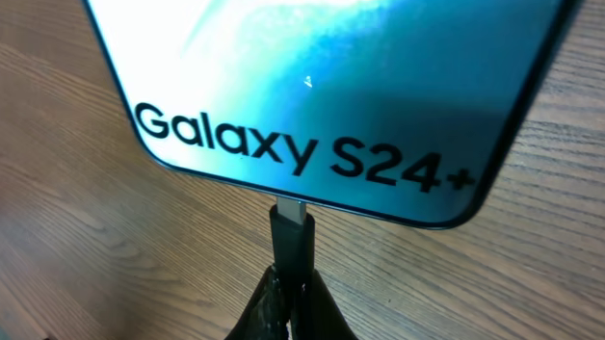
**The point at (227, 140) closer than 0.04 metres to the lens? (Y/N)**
N.

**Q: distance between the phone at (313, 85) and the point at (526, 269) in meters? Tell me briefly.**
Around 0.232 metres.

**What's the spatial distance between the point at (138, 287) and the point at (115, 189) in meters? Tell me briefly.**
Close to 0.120 metres.

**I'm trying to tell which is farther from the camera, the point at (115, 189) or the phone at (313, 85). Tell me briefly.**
That's the point at (115, 189).

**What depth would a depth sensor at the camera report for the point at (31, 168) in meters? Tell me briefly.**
It's roughly 0.447 metres from the lens.

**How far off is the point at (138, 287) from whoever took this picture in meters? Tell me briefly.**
It's about 0.362 metres away.

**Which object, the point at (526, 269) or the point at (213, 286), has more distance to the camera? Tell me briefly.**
Looks like the point at (213, 286).

